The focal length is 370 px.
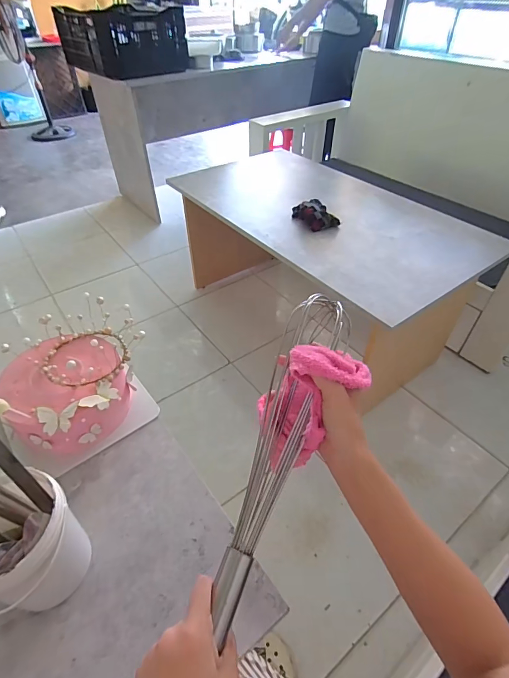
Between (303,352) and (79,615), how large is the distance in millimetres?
390

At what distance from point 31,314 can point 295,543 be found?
131.7cm

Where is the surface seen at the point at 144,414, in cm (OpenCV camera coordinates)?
(-17.9, 12.4, 60.3)

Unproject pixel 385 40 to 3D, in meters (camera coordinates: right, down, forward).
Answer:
(0.762, -1.735, 2.153)

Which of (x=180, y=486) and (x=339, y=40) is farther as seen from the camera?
(x=339, y=40)

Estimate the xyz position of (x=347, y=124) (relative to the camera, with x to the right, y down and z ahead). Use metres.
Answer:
(0.476, -1.102, 1.903)

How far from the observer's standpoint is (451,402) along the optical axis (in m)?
1.312

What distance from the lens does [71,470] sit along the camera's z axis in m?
0.529

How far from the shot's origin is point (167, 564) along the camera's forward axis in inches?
17.91

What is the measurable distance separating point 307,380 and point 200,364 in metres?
1.023

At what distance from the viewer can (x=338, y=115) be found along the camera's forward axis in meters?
1.904

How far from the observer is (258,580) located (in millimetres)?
442

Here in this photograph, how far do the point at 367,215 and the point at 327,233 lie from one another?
18.3 centimetres

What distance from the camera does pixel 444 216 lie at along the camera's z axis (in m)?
1.099

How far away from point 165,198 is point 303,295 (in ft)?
3.158

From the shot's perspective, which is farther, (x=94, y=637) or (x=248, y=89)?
(x=248, y=89)

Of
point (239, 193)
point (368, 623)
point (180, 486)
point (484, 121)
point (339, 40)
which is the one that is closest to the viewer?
point (180, 486)

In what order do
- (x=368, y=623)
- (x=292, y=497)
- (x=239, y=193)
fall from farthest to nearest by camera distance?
1. (x=239, y=193)
2. (x=292, y=497)
3. (x=368, y=623)

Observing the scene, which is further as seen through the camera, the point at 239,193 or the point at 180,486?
the point at 239,193

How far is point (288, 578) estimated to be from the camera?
2.879 ft

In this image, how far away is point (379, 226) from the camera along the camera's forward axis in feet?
3.549

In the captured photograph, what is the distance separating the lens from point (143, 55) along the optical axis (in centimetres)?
161.3

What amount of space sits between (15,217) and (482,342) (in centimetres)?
246.9
